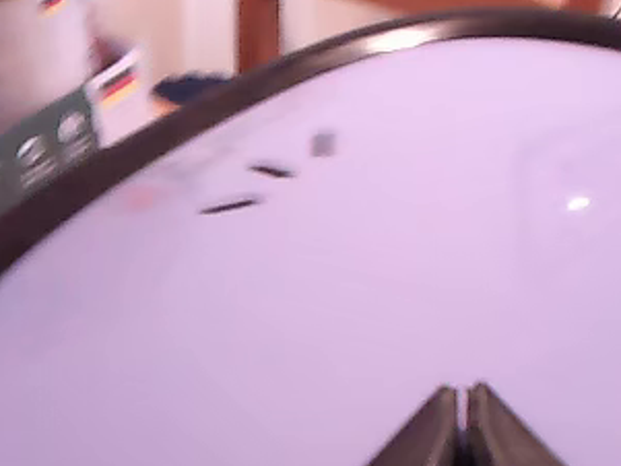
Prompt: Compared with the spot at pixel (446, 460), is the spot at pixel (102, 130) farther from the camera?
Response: yep

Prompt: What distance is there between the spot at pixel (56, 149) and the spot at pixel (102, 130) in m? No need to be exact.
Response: approx. 0.03 meters

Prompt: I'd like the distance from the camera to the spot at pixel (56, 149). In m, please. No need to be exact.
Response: approx. 0.54 meters

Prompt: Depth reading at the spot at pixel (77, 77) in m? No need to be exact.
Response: approx. 0.53 meters

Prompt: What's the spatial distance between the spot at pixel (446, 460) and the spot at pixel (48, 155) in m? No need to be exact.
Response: approx. 0.46 meters

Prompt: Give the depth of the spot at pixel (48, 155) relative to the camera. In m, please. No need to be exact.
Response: approx. 0.53 meters

